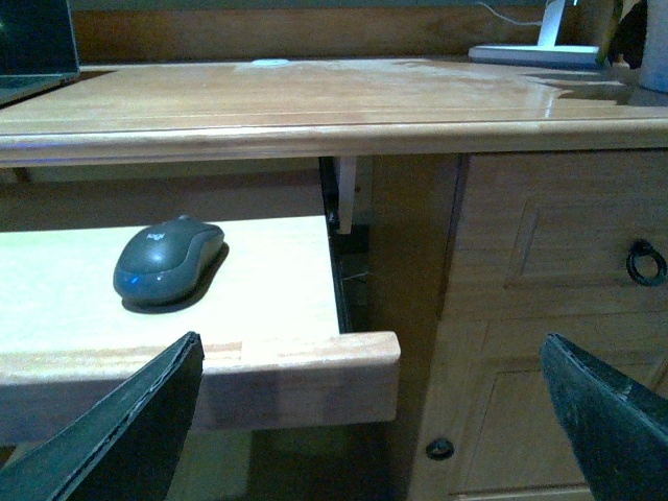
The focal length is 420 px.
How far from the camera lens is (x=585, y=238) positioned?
0.417 meters

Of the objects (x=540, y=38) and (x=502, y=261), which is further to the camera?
(x=540, y=38)

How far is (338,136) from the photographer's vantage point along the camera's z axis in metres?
0.351

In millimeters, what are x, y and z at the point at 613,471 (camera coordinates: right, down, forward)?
(53, 41, 79)

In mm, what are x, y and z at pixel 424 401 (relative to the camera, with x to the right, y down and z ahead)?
(121, 197, 559)

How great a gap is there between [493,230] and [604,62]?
43.4cm

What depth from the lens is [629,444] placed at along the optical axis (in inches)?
2.94

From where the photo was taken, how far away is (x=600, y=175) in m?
0.383

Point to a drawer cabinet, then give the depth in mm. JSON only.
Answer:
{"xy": [553, 313], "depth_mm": 469}

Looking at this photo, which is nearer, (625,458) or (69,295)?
(625,458)

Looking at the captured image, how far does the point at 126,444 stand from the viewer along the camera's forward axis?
7.1cm

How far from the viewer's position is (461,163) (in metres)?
0.382

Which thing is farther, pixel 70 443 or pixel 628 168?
pixel 628 168

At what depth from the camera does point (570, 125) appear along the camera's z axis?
352 mm

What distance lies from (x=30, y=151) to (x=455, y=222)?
15.05 inches

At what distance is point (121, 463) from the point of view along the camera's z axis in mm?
69

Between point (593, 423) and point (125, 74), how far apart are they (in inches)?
29.56

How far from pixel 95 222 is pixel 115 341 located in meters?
0.173
